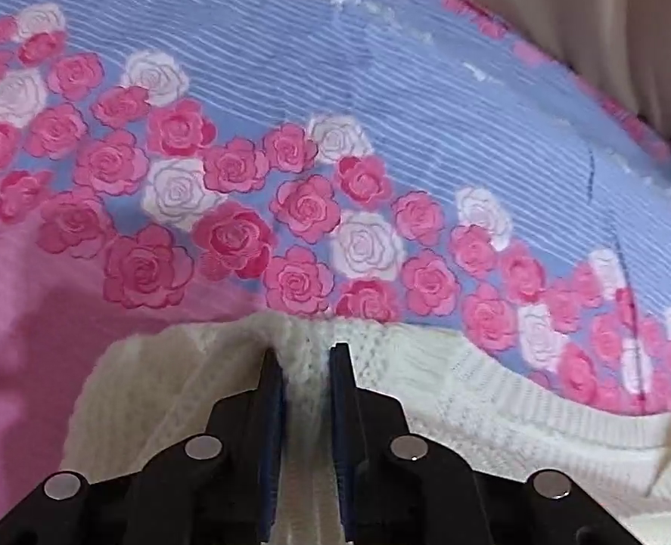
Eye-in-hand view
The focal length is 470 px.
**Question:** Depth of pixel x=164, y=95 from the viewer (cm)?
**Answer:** Roughly 19.2 cm.

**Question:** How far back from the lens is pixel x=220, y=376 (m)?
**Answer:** Roughly 0.128 m.

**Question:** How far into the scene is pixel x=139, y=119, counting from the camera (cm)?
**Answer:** Roughly 18.3 cm.

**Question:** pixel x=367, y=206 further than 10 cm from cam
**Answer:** Yes.

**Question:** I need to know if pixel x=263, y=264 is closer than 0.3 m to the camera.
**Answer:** Yes.

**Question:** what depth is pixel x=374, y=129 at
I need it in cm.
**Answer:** Roughly 22.6 cm.

